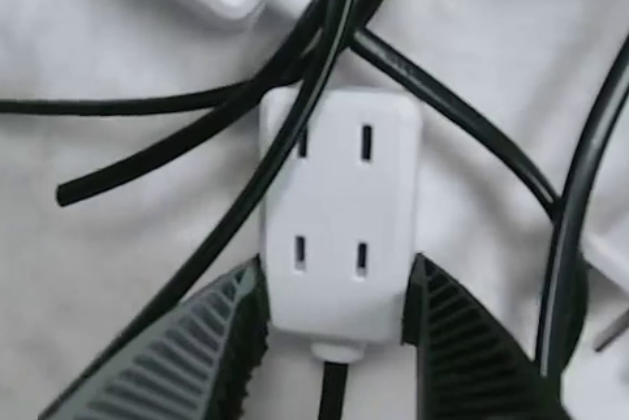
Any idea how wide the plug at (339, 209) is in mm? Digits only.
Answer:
30
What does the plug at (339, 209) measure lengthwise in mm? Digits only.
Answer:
58
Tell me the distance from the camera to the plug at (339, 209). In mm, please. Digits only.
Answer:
115
